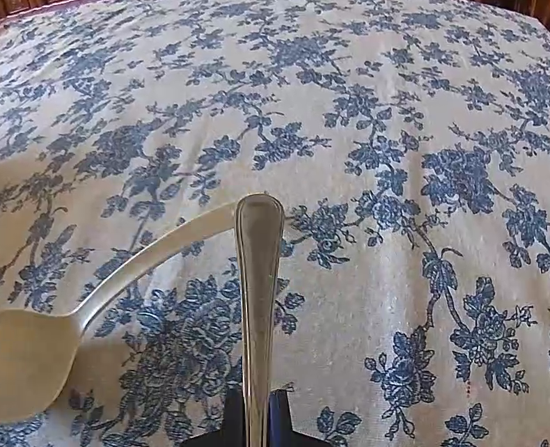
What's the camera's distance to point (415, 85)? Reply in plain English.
Relative to the camera, point (415, 85) sits at a depth of 33.4 centimetres.

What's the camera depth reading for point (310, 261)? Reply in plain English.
The z-distance from the camera to point (310, 261) is 20.8 centimetres.

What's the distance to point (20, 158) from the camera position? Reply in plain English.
Looking through the camera, point (20, 158) is about 30.4 centimetres away.

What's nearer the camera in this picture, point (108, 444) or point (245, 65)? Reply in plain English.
Between point (108, 444) and point (245, 65), the one closer to the camera is point (108, 444).

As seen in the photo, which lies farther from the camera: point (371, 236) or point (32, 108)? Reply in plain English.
Comparing point (371, 236) with point (32, 108), the object at greater depth is point (32, 108).

